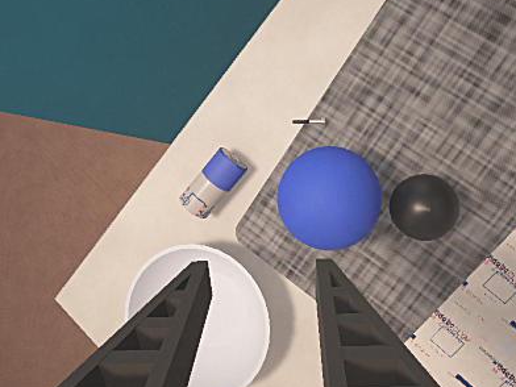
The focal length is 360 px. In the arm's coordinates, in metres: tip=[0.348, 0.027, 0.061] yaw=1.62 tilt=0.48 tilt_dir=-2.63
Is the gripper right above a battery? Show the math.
Battery: pixel (212, 183)
Going straight down, the gripper lands at: (315, 233)
Gap right in the image ≈ -0.081 m
Gap up in the image ≈ 0.029 m
Image right, in the arm's axes = (cos(yaw), sin(yaw)) = (cos(1.62), sin(1.62)) = (-0.049, 0.999)
Image up, in the arm's axes = (-sin(yaw), cos(yaw)) = (-0.999, -0.049)
Move = gap right × image right + gap up × image up = -0.081 × (-0.049, 0.999) + 0.029 × (-0.999, -0.049) = (-0.025, -0.082) m
Target = tip + move = (0.348, 0.027) + (-0.025, -0.082) = (0.323, -0.055) m
Distance to move = √((-0.025)² + (-0.082)²) = 0.086 m
Lined up (within 0.02 m)? 0.086 ≥ 0.02, so no
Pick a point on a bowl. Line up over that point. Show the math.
Bowl: pixel (227, 321)
Going straight down, the gripper lands at: (315, 233)
Gap right in the image ≈ -0.081 m
Gap up in the image ≈ -0.078 m
Image right, in the arm's axes = (cos(yaw), sin(yaw)) = (cos(1.62), sin(1.62)) = (-0.049, 0.999)
Image up, in the arm's axes = (-sin(yaw), cos(yaw)) = (-0.999, -0.049)
Move = gap right × image right + gap up × image up = -0.081 × (-0.049, 0.999) + (-0.078) × (-0.999, -0.049) = (0.082, -0.077) m
Target = tip + move = (0.348, 0.027) + (0.082, -0.077) = (0.430, -0.050) m
Distance to move = √(0.082² + (-0.077)²) = 0.112 m
Lined up already (within 0.02 m)? 0.112 ≥ 0.02, so no
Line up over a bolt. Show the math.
Bolt: pixel (311, 121)
Going straight down, the gripper lands at: (315, 233)
Gap right in the image ≈ -0.012 m
Gap up in the image ≈ 0.074 m
Image right, in the arm's axes = (cos(yaw), sin(yaw)) = (cos(1.62), sin(1.62)) = (-0.049, 0.999)
Image up, in the arm's axes = (-sin(yaw), cos(yaw)) = (-0.999, -0.049)
Move = gap right × image right + gap up × image up = -0.012 × (-0.049, 0.999) + 0.074 × (-0.999, -0.049) = (-0.073, -0.016) m
Target = tip + move = (0.348, 0.027) + (-0.073, -0.016) = (0.275, 0.011) m
Distance to move = √((-0.073)² + (-0.016)²) = 0.075 m
Lined up already (within 0.02 m)? 0.075 ≥ 0.02, so no
